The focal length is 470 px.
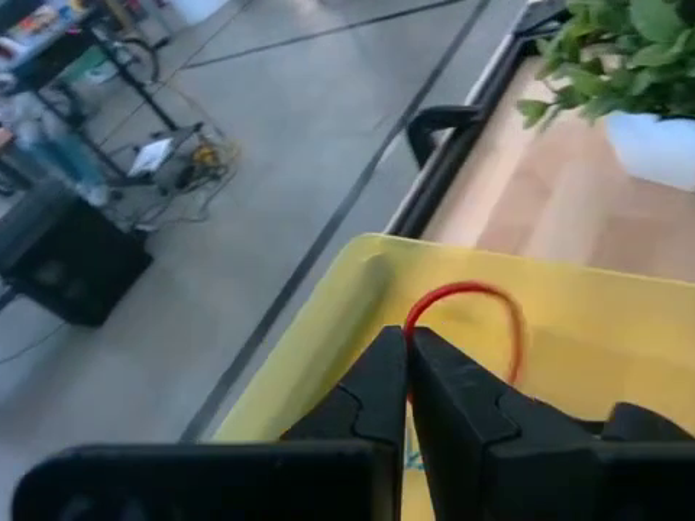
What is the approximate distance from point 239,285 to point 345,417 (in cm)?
188.7

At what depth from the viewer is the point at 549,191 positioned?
36.8 cm

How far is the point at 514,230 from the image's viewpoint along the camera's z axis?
14.16 inches

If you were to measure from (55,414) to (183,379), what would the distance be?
2.271 feet

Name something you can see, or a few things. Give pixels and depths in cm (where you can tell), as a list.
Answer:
- translucent yellow bin (319,348): 33.4 cm
- red rubber band (477,295)

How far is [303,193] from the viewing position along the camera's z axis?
2.10 metres

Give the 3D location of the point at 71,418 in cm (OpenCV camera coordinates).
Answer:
(-110.0, 63.3, 189.2)

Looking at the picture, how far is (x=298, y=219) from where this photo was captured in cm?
198.6

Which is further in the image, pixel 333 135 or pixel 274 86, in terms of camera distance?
pixel 274 86

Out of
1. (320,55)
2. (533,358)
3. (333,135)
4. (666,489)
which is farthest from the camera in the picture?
(320,55)

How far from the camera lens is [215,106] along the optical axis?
330.8cm

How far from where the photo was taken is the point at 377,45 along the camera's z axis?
273.4 cm

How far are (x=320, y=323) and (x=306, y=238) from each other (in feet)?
5.14

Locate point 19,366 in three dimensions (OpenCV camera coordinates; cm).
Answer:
(-162.8, 52.9, 236.3)

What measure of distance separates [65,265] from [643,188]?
2.25m

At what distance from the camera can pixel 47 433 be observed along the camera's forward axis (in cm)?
191.1

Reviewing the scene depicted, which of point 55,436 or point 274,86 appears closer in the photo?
point 55,436

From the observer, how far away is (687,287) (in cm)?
20.3
